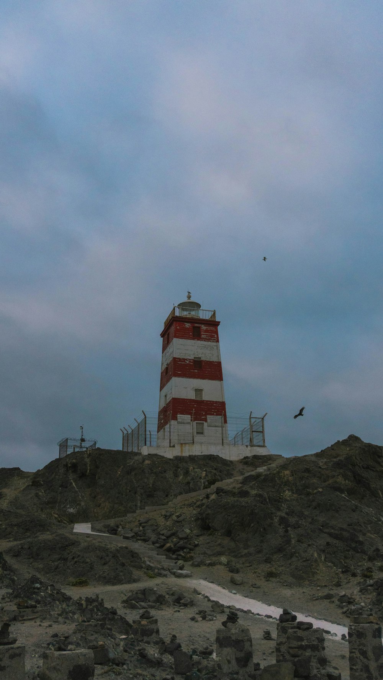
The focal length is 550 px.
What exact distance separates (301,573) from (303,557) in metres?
1.12

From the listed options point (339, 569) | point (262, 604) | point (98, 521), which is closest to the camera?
point (262, 604)

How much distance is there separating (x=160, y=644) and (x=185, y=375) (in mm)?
30071

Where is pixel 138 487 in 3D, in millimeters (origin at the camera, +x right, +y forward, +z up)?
(-3243, 33375, -8951)

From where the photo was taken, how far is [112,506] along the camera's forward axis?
32656mm

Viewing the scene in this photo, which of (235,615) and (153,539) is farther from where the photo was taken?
(153,539)

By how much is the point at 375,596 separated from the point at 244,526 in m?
9.00

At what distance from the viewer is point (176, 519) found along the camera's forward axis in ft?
91.8

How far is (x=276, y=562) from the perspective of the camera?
74.1 ft

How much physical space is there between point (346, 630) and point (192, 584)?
6.50 metres

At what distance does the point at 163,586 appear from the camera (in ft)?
61.1

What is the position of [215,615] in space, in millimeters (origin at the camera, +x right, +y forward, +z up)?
(682, 15672, -7849)

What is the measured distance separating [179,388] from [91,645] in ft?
101

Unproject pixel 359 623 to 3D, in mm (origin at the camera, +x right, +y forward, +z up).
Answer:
(3055, 10023, -5181)

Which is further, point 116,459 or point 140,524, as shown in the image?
point 116,459

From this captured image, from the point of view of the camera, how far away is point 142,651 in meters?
10.6

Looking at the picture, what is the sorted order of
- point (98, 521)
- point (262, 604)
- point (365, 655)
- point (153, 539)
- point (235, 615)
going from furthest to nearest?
1. point (98, 521)
2. point (153, 539)
3. point (262, 604)
4. point (235, 615)
5. point (365, 655)

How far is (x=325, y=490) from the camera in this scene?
91.8ft

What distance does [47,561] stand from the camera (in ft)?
68.4

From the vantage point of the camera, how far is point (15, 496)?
110ft

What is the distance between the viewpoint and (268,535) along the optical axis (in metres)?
24.5

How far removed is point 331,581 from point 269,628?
22.2ft

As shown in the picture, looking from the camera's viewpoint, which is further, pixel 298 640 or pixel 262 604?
pixel 262 604
